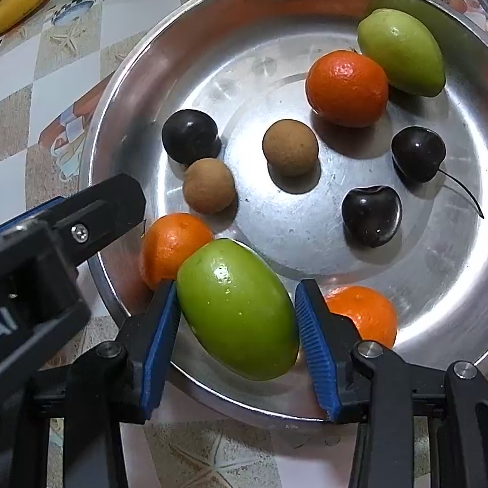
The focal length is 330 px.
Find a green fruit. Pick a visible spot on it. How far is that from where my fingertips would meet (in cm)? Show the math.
Where the fingertips would meet: at (237, 294), depth ≈ 12.9 cm
Green fruit: at (237, 307), depth ≈ 9.8 cm
Forward = object depth - fingertip depth = 9.8 - 12.9 = -3.1 cm
Right of the fingertips ≈ 0.0 cm
Down from the fingertips ≈ -0.4 cm
Straight-line distance = √(forward² + right² + down²) = √((-3.1)² + 0.0² + (-0.4)²) = 3.1 cm
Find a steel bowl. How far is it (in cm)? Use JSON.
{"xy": [462, 278], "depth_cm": 12.7}
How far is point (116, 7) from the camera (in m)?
0.220
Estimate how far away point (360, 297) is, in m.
0.112
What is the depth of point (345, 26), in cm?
17.0
